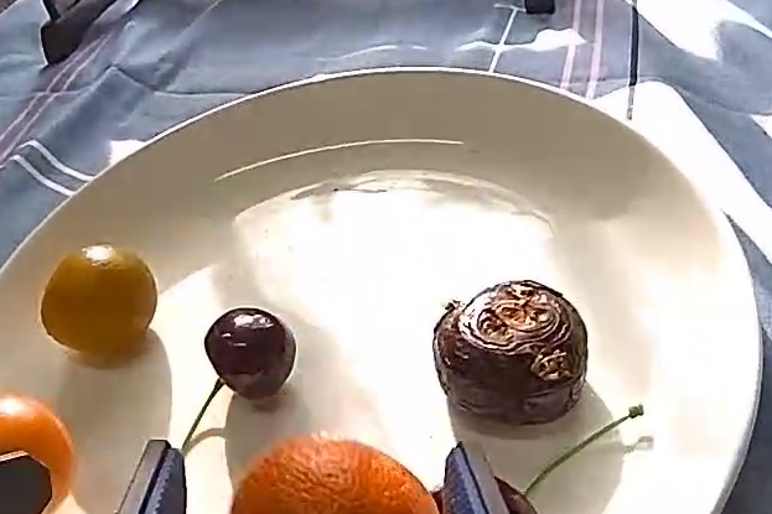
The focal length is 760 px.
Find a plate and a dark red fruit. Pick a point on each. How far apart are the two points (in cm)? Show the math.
Plate: pixel (348, 204), depth ≈ 29.6 cm
Dark red fruit: pixel (252, 351), depth ≈ 22.7 cm
Gap in the image plane ≈ 5.9 cm
Depth gap = 29.6 − 22.7 = 6.9 cm
Distance = √(gap in the image plane² + depth gap²) = √(5.9² + 6.9²) = 9.1 cm
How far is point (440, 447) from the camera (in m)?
0.210
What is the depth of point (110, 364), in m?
0.267
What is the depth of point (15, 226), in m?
0.349
